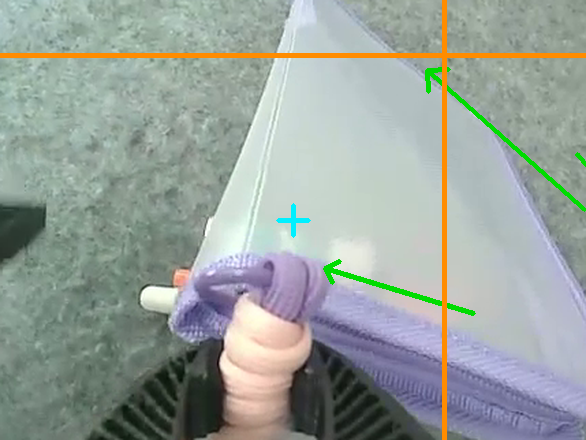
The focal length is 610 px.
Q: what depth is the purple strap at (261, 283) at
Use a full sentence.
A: Relative to the camera, the purple strap at (261, 283) sits at a depth of 5.2 inches.
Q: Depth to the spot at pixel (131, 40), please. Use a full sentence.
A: The estimated depth of the spot at pixel (131, 40) from the camera is 13.3 inches.
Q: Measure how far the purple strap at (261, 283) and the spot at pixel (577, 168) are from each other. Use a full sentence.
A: The distance separating the purple strap at (261, 283) and the spot at pixel (577, 168) is roughly 9.5 inches.
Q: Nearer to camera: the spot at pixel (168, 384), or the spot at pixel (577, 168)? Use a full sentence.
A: Depth-wise, of the spot at pixel (168, 384) and the spot at pixel (577, 168), the nearer is the spot at pixel (168, 384).
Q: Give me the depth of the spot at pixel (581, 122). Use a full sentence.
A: The distance between the lens and the spot at pixel (581, 122) is 12.8 inches.
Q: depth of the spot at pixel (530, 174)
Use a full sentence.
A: From where the picture was taken, the spot at pixel (530, 174) is about 12.4 inches away.
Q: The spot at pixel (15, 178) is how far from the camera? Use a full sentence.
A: The distance between the lens and the spot at pixel (15, 178) is 12.1 inches.
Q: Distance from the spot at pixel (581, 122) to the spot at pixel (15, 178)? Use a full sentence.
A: The distance separating the spot at pixel (15, 178) and the spot at pixel (581, 122) is roughly 11.4 inches.
